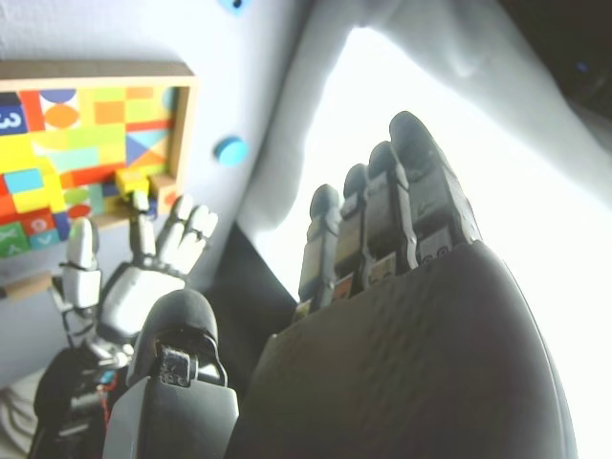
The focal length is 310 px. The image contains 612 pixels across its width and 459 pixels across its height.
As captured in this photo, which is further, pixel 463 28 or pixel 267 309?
pixel 267 309

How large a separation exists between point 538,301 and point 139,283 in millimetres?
483

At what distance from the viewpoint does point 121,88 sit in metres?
0.360

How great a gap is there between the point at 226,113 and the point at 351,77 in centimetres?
21.4

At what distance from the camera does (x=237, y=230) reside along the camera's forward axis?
0.820 meters

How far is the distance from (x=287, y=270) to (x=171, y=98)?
0.406m

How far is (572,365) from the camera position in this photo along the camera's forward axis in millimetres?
371

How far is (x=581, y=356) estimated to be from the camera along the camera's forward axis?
364mm

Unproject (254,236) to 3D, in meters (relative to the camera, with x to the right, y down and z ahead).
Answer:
(-0.168, -0.004, 0.750)

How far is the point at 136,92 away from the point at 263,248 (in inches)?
16.78

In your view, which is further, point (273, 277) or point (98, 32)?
point (273, 277)

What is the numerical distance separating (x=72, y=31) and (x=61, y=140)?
11.9 centimetres

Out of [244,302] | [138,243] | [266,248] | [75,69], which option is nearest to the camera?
[75,69]

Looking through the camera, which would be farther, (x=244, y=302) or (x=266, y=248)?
(x=244, y=302)

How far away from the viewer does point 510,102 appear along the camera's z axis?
1.115 ft

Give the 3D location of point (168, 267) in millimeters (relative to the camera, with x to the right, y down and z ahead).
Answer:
(-200, 37, 400)

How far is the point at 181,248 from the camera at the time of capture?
0.408 metres

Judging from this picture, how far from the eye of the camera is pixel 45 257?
18.98 inches

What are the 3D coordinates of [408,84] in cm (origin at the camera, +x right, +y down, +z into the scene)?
(10.5, -19.0, 38.3)

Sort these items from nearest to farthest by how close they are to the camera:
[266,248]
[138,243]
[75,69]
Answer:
[75,69] → [138,243] → [266,248]

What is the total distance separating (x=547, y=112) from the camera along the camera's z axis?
1.088 feet

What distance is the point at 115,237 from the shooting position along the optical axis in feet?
1.811

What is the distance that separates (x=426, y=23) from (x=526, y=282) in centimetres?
33.1
